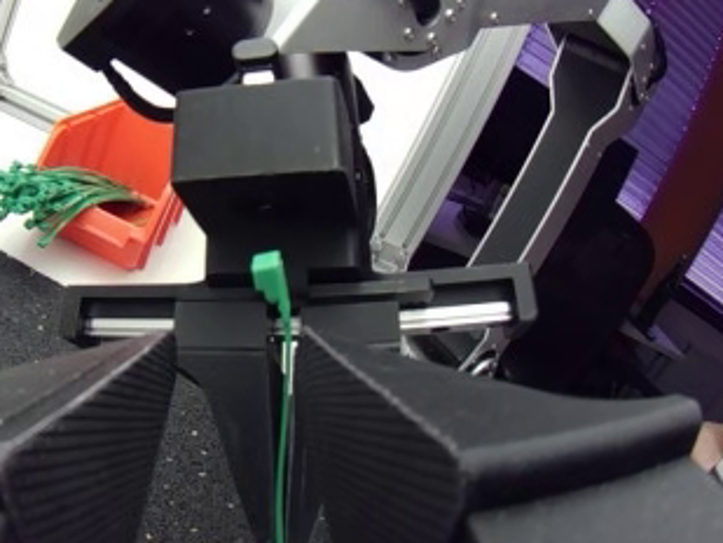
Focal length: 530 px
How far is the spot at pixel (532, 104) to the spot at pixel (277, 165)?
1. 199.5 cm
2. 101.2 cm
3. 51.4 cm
1
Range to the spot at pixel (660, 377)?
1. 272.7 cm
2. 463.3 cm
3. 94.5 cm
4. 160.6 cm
4
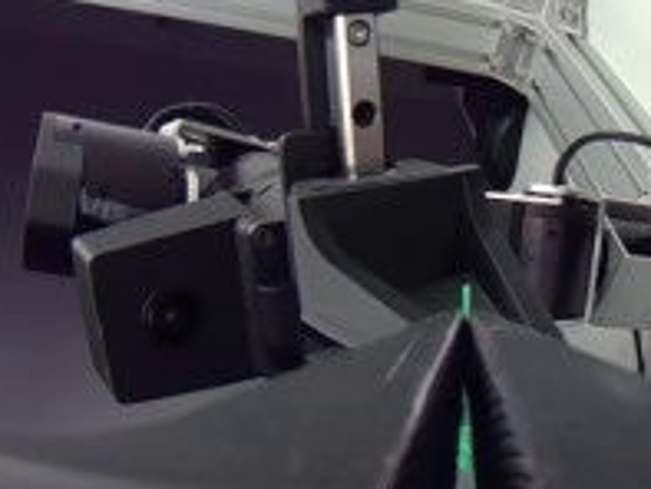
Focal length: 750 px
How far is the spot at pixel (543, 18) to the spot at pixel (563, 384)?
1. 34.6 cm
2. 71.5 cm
2
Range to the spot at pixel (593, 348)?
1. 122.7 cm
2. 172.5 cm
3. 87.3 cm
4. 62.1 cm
4
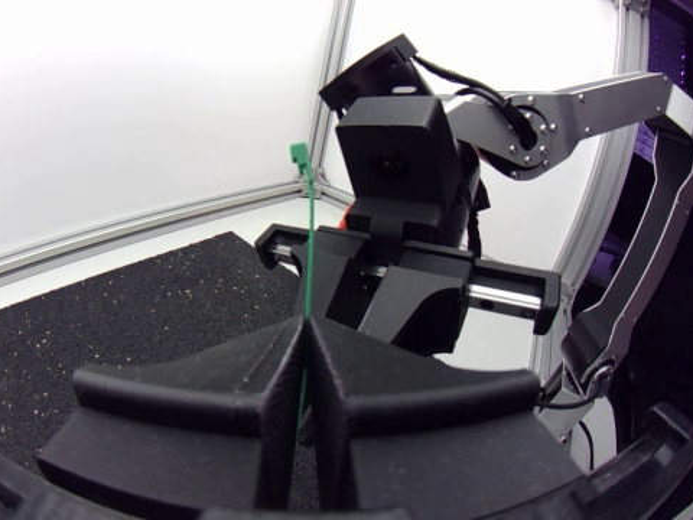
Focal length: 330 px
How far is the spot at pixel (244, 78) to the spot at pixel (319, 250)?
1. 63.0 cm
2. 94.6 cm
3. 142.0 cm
1
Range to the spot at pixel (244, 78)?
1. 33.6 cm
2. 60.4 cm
2
